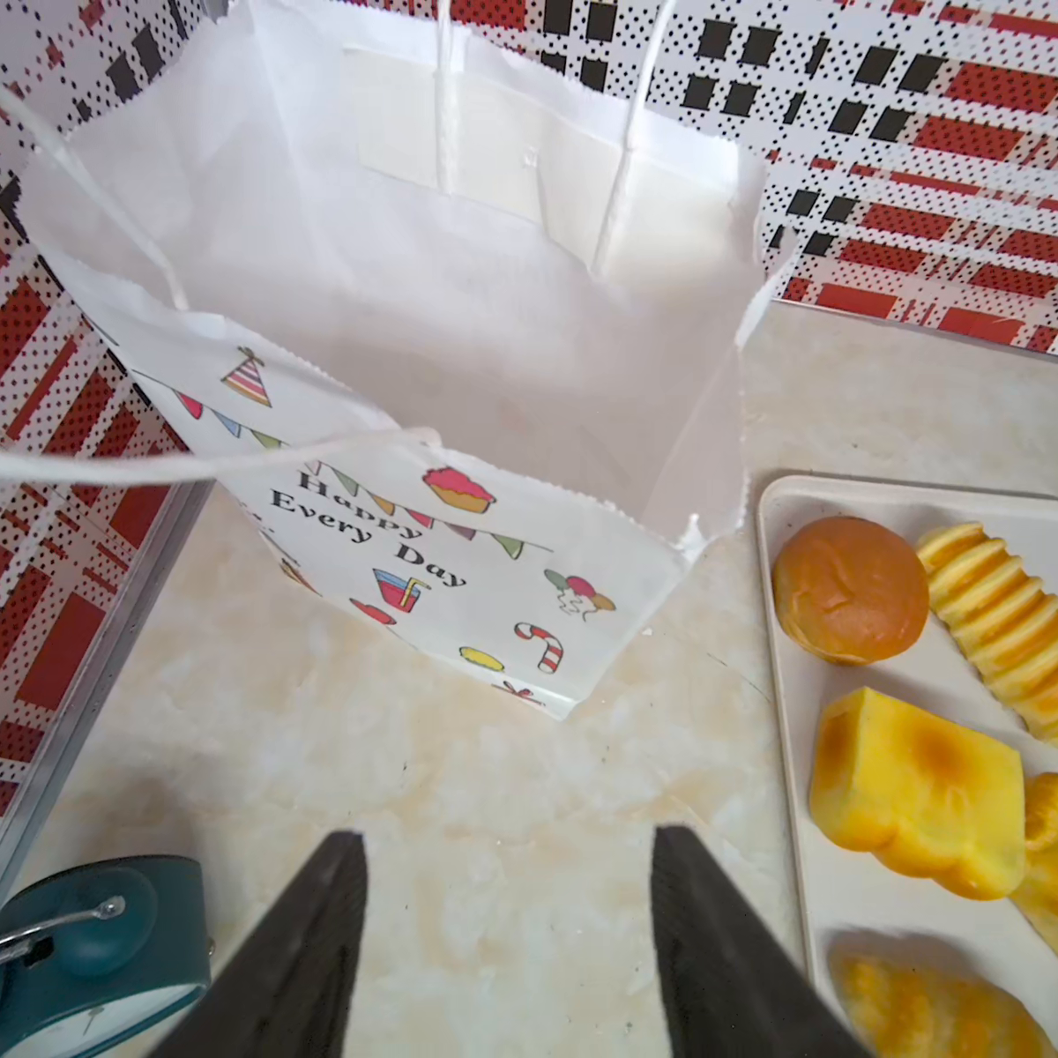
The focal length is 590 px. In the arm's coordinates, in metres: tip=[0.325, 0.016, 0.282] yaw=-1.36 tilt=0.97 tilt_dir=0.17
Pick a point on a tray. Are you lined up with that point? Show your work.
Tray: pixel (868, 909)
Where the gripper would land, going straight down: (477, 865)
Error right in the image ≈ 0.221 m
Error up in the image ≈ -0.021 m
Image right, in the arm's axes = (cos(yaw), sin(yaw)) = (cos(-1.36), sin(-1.36)) = (0.209, -0.978)
Image up, in the arm's axes = (-sin(yaw), cos(yaw)) = (0.978, 0.209)
Move = error right · image right + error up · image up = 0.221 · (0.209, -0.978) + (-0.021) · (0.978, 0.209) = (0.026, -0.221) m
Target = tip + move = (0.325, 0.016) + (0.026, -0.221) = (0.351, -0.205) m
Length of the move = √(0.026² + (-0.221)²) = 0.223 m
Lined up (within 0.02 m)? 0.223 ≥ 0.02, so no
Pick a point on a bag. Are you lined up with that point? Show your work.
Bag: pixel (386, 233)
Where the gripper would land, going straight down: (477, 865)
Error right in the image ≈ -0.052 m
Error up in the image ≈ 0.244 m
Image right, in the arm's axes = (cos(yaw), sin(yaw)) = (cos(-1.36), sin(-1.36)) = (0.209, -0.978)
Image up, in the arm's axes = (-sin(yaw), cos(yaw)) = (0.978, 0.209)
Move = error right · image right + error up · image up = -0.052 · (0.209, -0.978) + 0.244 · (0.978, 0.209) = (0.228, 0.102) m
Target = tip + move = (0.325, 0.016) + (0.228, 0.102) = (0.553, 0.118) m
Length of the move = √(0.228² + 0.102²) = 0.250 m
Lined up (within 0.02 m)? 0.250 ≥ 0.02, so no
